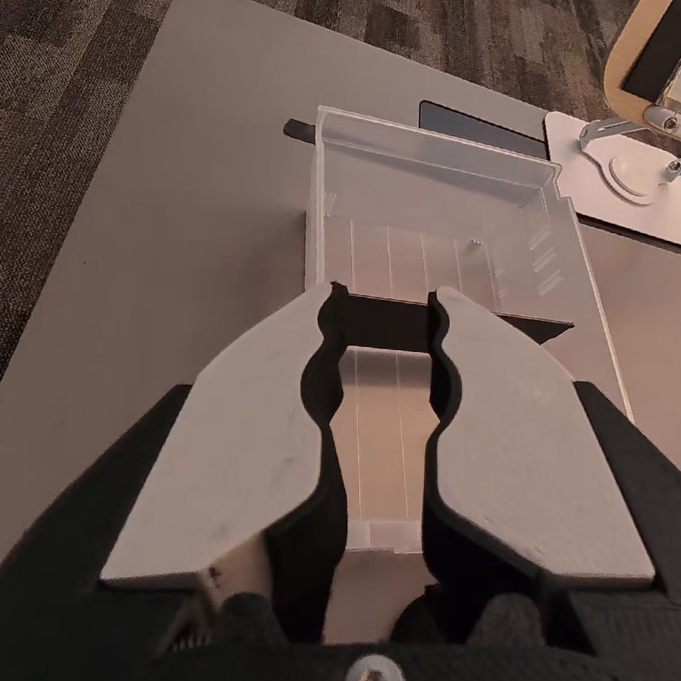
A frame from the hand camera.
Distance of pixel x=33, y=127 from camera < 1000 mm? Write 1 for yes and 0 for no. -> 0
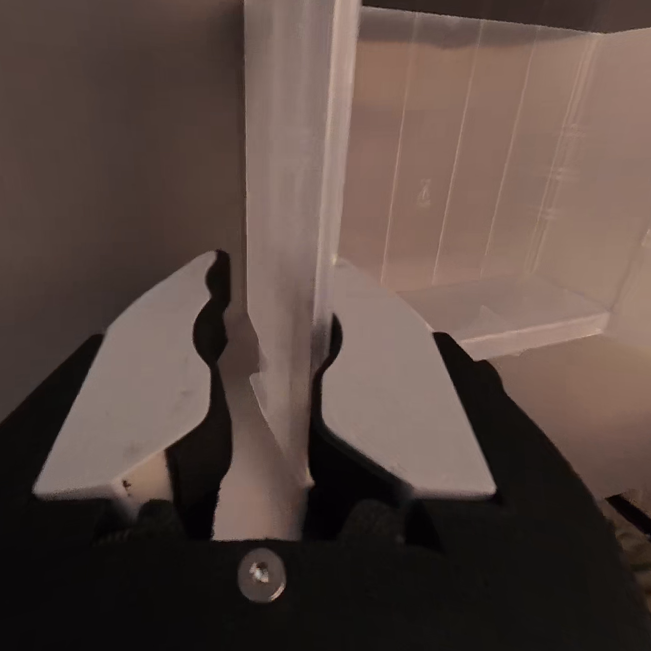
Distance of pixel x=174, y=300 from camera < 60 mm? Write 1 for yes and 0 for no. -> 0
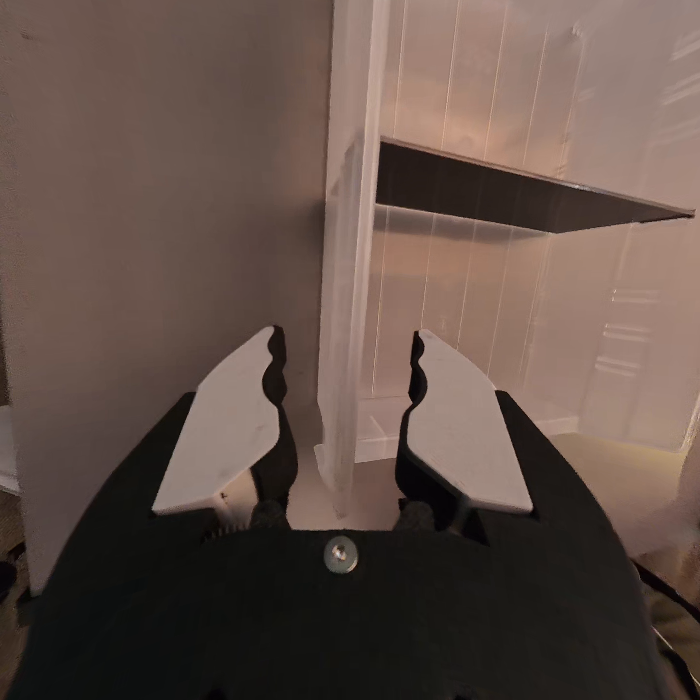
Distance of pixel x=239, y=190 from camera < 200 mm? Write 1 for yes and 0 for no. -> 1
